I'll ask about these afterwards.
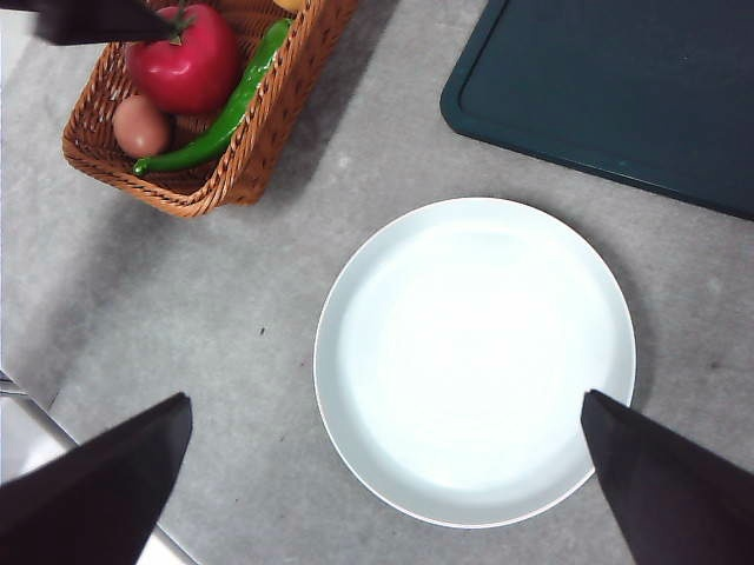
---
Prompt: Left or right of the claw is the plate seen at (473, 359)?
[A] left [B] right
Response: B

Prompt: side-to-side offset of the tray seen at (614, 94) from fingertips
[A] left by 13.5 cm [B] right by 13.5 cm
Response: B

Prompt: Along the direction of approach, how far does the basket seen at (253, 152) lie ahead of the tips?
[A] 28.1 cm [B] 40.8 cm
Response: A

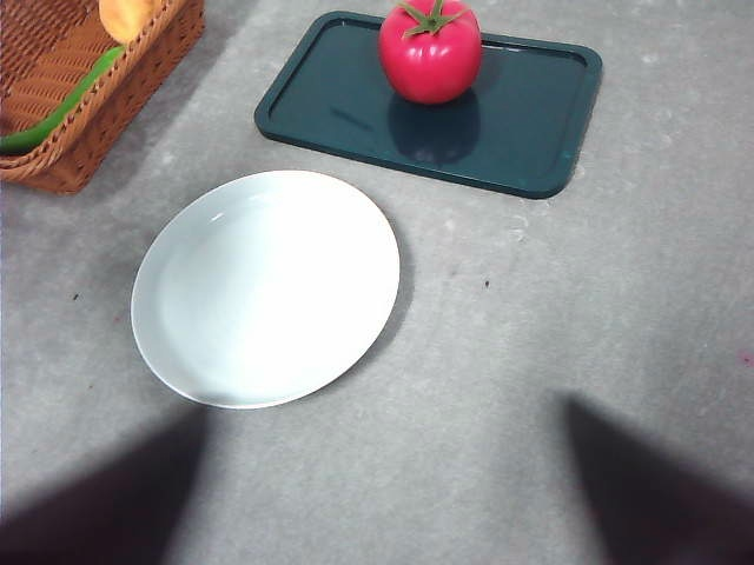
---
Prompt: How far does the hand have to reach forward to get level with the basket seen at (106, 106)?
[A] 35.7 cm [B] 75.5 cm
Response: A

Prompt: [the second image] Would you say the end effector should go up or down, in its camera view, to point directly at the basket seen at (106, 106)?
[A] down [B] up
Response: B

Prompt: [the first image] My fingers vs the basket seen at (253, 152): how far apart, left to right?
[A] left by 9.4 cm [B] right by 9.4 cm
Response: A

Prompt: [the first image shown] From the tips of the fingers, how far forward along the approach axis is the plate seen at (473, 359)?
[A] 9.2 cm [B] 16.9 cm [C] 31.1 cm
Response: B

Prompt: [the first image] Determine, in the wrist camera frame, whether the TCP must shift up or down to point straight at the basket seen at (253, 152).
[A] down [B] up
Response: B

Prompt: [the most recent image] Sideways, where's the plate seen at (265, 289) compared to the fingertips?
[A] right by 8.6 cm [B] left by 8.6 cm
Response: B

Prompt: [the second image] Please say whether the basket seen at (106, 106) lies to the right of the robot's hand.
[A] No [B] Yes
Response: A

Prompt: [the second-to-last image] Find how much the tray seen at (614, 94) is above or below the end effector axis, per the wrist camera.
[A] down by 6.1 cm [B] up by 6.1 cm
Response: B

